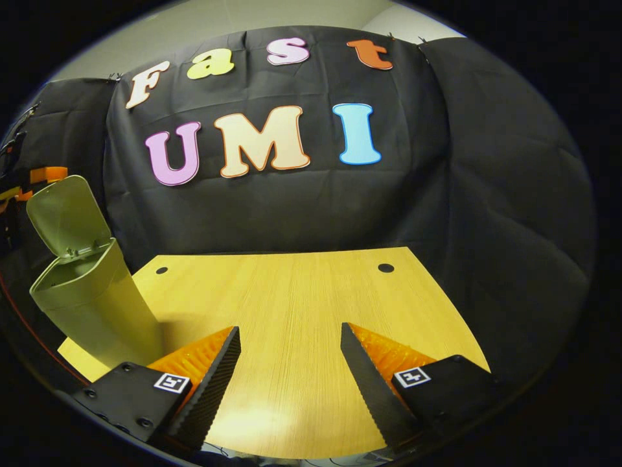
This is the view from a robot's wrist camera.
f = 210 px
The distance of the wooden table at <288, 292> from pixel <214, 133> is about 28.8 inches.
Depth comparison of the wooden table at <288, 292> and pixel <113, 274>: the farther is the wooden table at <288, 292>.
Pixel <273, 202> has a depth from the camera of 31.2 inches.
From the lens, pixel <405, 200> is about 31.5 inches away.
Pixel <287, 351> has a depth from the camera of 13.8 inches.
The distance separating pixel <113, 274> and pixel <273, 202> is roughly 24.7 inches.
